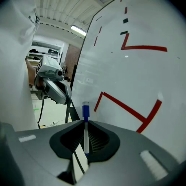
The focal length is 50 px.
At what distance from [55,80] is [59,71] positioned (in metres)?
0.044

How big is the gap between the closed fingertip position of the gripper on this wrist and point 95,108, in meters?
0.102

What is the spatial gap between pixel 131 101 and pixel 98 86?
0.120 meters

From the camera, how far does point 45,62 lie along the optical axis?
0.398 ft

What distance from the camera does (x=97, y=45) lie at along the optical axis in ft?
0.702

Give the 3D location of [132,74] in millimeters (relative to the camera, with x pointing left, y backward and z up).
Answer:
(-90, -110, 41)

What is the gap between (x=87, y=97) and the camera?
254mm

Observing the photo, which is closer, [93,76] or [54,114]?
[93,76]

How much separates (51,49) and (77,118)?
276.3cm

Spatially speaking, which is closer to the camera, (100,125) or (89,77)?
(100,125)

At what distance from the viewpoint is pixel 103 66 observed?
0.181m

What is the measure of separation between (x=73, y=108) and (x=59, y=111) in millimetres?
1214

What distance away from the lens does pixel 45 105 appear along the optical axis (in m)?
1.237

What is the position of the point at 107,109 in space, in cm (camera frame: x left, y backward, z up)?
(-4.4, -15.9, -4.8)

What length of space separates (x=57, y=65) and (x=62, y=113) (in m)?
1.426

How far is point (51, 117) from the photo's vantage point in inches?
40.18

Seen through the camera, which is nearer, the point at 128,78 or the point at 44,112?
the point at 128,78

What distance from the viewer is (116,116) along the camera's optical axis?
13.4 centimetres

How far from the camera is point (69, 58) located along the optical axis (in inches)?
145.73

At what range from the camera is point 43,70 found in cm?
12.7

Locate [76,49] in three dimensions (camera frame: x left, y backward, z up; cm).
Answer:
(107.5, -309.6, 302.9)

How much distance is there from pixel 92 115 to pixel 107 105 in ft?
0.295

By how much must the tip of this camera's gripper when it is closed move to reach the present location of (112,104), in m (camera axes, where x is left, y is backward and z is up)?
(-0.073, -0.043, 0.021)

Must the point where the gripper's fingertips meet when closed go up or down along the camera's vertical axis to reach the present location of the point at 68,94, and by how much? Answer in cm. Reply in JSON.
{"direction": "up", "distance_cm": 4.9}

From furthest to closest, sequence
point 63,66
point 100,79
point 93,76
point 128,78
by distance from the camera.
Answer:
1. point 63,66
2. point 93,76
3. point 100,79
4. point 128,78

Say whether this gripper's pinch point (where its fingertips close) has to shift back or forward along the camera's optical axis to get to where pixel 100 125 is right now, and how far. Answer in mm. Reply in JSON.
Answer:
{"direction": "back", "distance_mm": 20}

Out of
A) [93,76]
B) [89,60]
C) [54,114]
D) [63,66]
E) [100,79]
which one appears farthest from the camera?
[63,66]
